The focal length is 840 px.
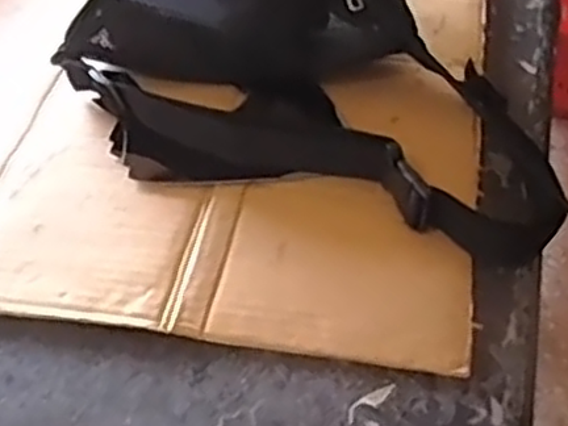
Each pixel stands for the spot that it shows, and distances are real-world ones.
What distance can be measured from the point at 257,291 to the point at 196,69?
0.714ft

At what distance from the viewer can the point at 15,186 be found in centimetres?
63.4

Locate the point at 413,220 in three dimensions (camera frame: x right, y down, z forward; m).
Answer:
(0.089, 0.005, 0.572)

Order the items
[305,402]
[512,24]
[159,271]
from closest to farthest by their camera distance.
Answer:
1. [305,402]
2. [159,271]
3. [512,24]

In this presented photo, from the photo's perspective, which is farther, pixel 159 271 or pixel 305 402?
pixel 159 271

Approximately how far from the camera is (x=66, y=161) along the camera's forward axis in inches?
25.45

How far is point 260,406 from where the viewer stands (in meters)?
0.505

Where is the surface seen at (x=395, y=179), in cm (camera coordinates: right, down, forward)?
(7.8, -2.4, 58.9)

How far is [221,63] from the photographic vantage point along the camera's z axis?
0.672m

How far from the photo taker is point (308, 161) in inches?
24.39

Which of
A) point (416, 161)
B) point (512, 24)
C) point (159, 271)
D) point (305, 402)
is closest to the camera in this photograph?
point (305, 402)

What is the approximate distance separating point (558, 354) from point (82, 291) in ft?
3.519

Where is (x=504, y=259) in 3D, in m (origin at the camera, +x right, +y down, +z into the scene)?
(0.150, 0.032, 0.567)

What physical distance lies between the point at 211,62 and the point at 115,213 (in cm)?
15.3

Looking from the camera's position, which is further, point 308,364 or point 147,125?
point 147,125

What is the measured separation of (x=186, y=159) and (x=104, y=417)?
21.7 cm

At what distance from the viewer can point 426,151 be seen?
2.101 feet

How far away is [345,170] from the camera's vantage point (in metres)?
0.612

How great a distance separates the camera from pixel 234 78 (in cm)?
67.5

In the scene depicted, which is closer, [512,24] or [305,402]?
[305,402]

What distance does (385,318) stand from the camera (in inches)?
21.14

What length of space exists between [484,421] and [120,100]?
0.361 metres

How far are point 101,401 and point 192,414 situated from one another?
57mm
